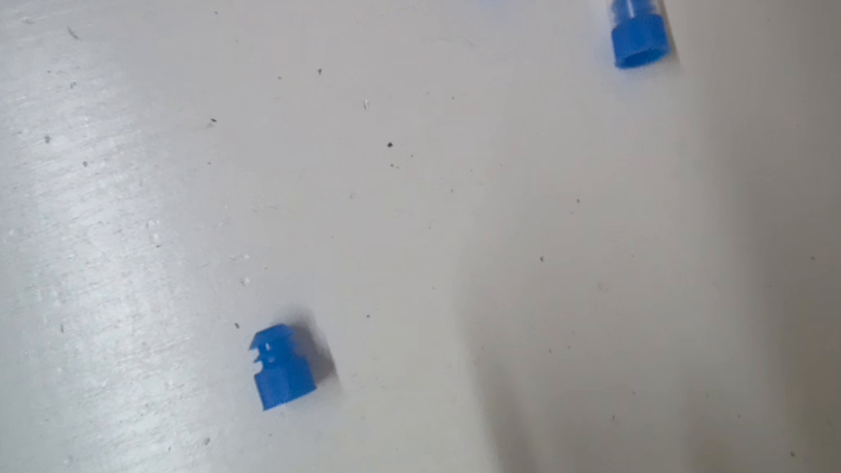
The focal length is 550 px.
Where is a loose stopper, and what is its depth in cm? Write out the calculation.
Position in the image: (286, 365)
Edge pixels: (267, 328), (291, 400)
Span in the image = √((291 − 267)² + (400 − 328)²) = 76 px
Physical span ≈ 2.1 cm
Depth = focal length × physical span / span in the image = 550 × 2.1 / 76 = 15.2 cm
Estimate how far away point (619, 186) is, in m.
0.18
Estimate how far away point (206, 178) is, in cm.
17.0
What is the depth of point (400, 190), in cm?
17.4
